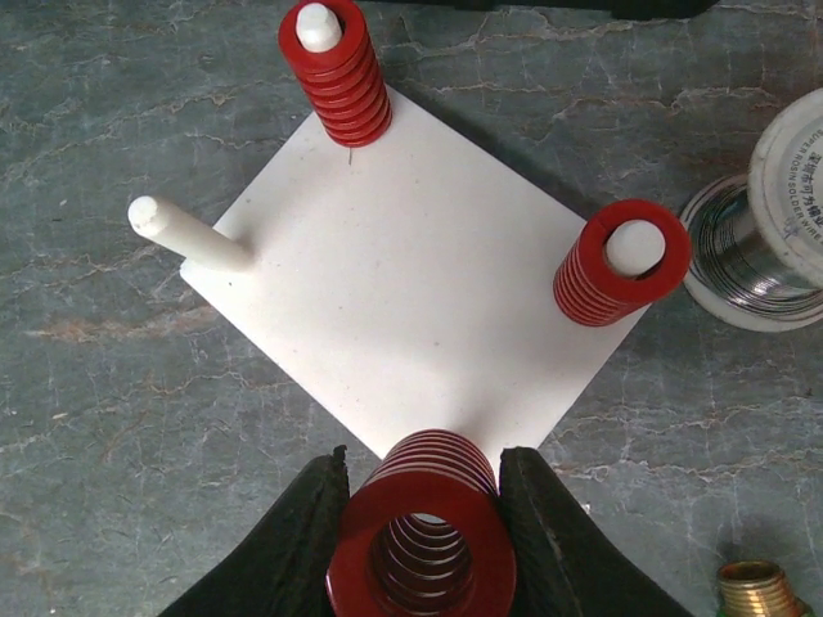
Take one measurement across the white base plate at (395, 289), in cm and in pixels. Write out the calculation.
True size ~ 15.7 cm
Edges: (272, 160), (565, 411)
Size in pixels = sqrt((565 - 272)**2 + (411 - 160)**2) = 386 px
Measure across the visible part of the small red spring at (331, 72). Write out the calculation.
True size ~ 2.7 cm
Edges: (302, 88), (373, 52)
Size in pixels = sqrt((373 - 302)**2 + (88 - 52)**2) = 80 px
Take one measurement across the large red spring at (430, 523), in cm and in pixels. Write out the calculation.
True size ~ 2.7 cm
Edges: (341, 523), (503, 523)
Size in pixels = 503 - 341 = 162 px
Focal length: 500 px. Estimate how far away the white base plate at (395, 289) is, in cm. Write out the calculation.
Depth = focal length * true size / size in pixels = 500 * 15.7 / 386 = 20.3 cm
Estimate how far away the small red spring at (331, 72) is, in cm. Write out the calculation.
Depth = focal length * true size / size in pixels = 500 * 2.7 / 80 = 16.9 cm
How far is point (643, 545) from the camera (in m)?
0.18
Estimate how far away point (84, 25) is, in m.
0.26
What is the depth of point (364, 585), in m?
0.08
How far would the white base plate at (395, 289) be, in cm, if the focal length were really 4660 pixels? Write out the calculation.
Depth = focal length * true size / size in pixels = 4660 * 15.7 / 386 = 189.5 cm
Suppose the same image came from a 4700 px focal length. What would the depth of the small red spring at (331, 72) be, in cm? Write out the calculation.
Depth = focal length * true size / size in pixels = 4700 * 2.7 / 80 = 158.6 cm
